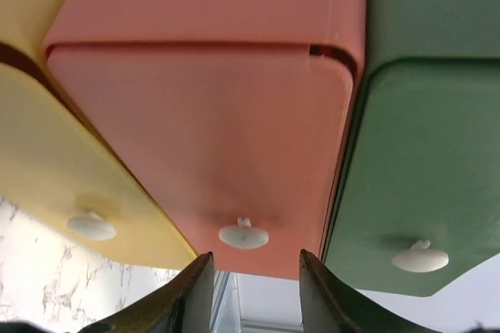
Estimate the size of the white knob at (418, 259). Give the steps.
Actual span ≈ 1.7 cm
Edge pixels: (400, 269), (439, 249)
Apparent span = sqrt((439 - 400)^2 + (269 - 249)^2) = 44 px
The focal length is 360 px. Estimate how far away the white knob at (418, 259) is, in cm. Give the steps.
Depth = focal length * actual span / apparent span = 360 * 1.7 / 44 = 13.9 cm
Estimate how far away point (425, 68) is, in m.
0.065
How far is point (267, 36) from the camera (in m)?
0.067
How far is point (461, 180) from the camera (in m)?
0.095
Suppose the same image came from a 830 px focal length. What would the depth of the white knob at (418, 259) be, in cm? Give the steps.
Depth = focal length * actual span / apparent span = 830 * 1.7 / 44 = 32.1 cm
